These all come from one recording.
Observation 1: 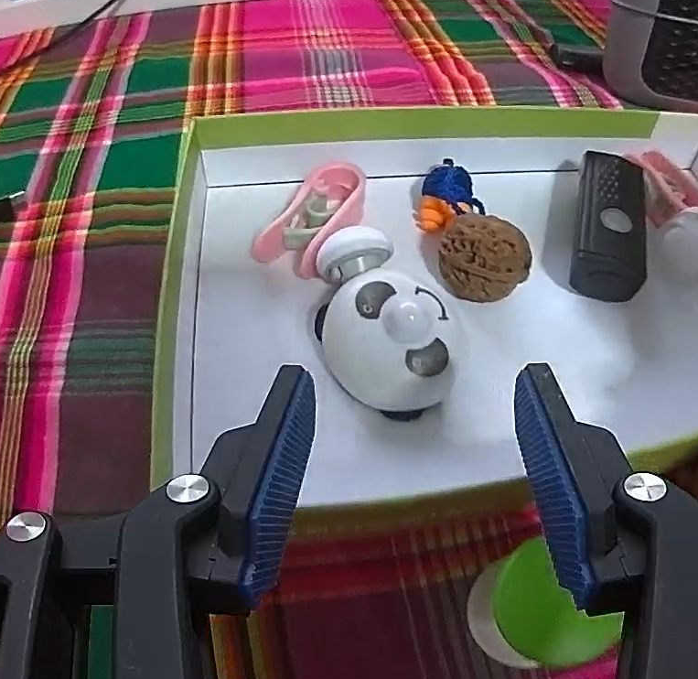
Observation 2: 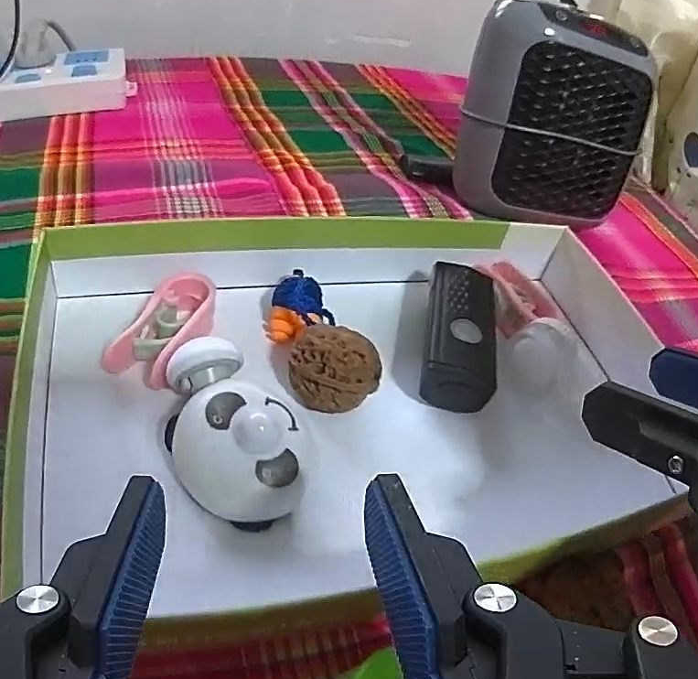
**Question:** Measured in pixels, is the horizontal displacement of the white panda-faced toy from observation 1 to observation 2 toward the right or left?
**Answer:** Left

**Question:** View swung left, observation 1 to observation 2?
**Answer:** No

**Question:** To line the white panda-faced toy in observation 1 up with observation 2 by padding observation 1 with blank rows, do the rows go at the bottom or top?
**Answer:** Top

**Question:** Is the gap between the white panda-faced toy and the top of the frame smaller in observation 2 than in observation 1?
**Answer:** No

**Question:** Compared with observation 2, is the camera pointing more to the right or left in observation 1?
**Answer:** Left

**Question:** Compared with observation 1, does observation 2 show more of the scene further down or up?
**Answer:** Up

